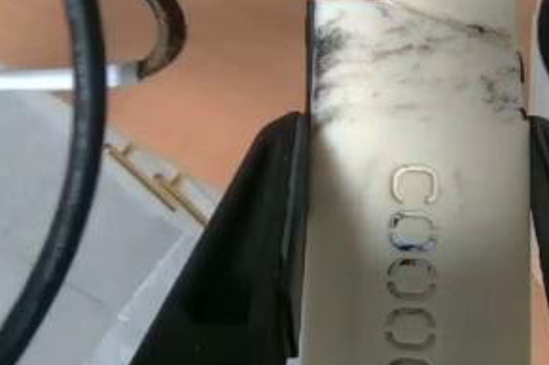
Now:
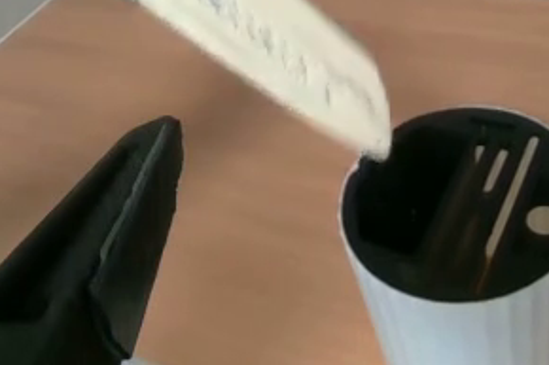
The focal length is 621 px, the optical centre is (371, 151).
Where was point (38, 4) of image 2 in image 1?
out of view
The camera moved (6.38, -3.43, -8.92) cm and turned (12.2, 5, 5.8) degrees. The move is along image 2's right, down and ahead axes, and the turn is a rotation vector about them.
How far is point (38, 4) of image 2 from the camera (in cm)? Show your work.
Same point in image 1: out of view, so can't triangulate
Estimated depth ≈ 103.1 cm
